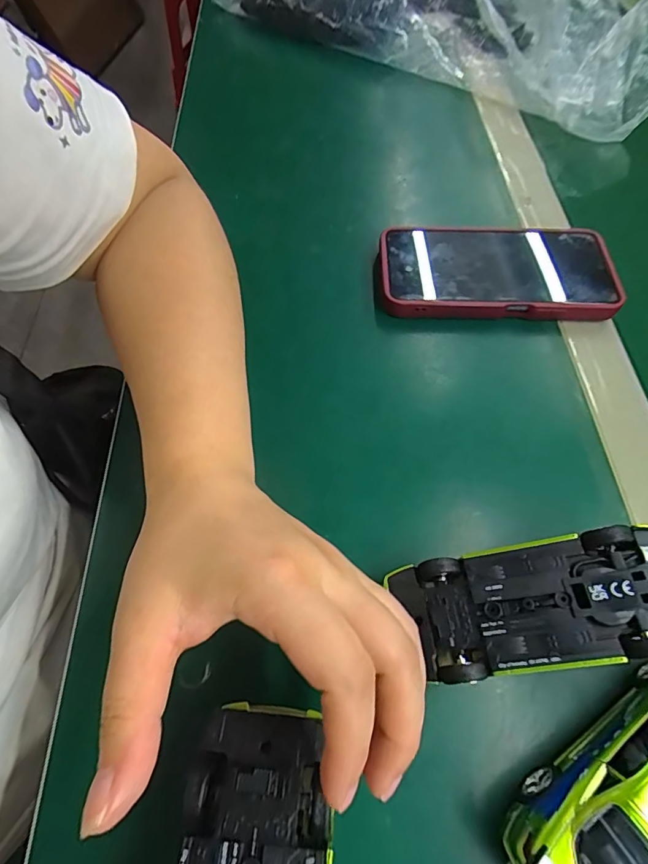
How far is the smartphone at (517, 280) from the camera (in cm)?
32.0
